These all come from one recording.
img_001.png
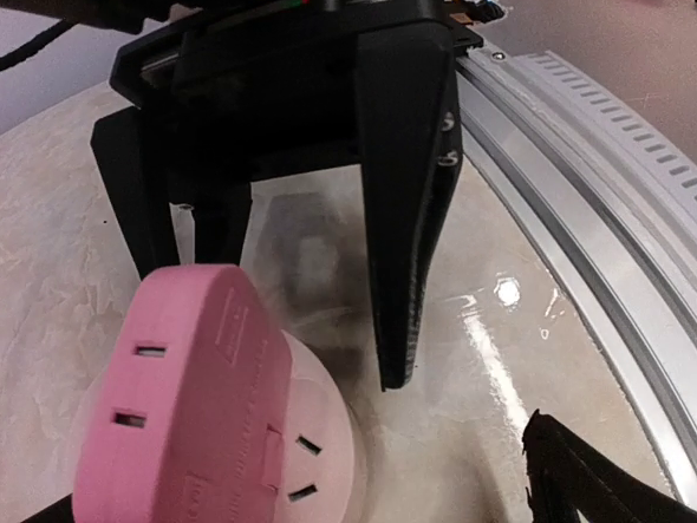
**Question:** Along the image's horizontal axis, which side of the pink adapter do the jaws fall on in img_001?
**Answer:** right

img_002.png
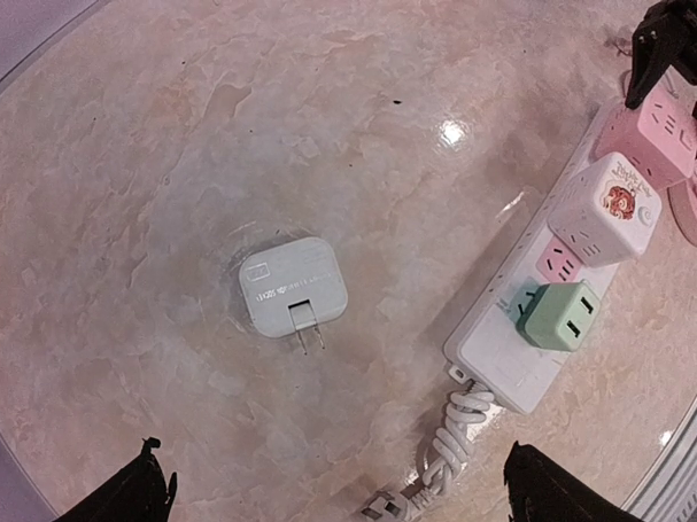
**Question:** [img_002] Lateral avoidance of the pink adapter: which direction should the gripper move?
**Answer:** left

